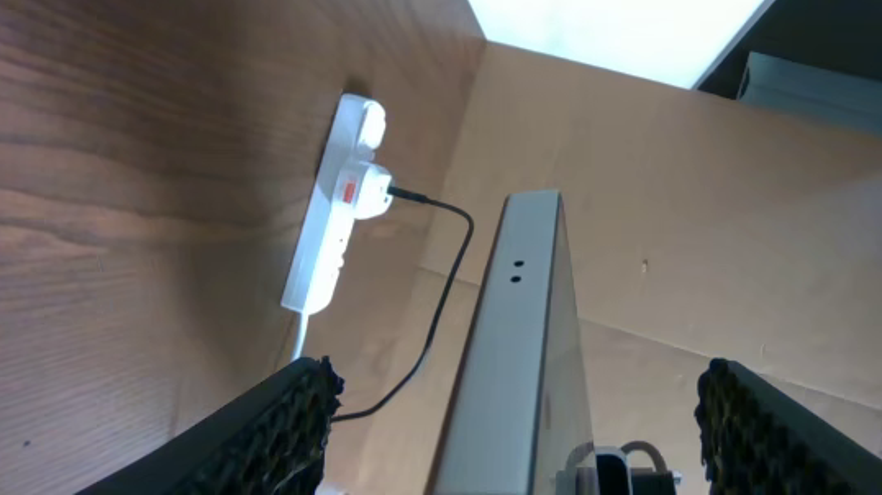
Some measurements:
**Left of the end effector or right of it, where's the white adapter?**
left

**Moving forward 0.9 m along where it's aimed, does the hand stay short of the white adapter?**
no

